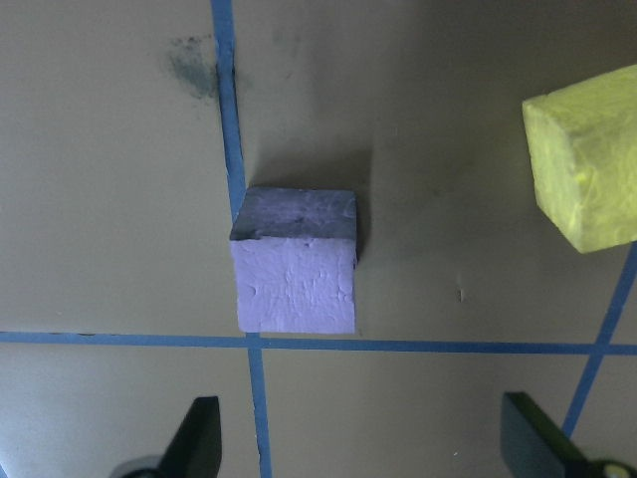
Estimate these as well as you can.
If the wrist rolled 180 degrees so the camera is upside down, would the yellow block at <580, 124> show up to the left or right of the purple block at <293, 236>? Left.
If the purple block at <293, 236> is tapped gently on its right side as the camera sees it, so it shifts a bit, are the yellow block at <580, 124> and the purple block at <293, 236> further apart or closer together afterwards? Further apart.
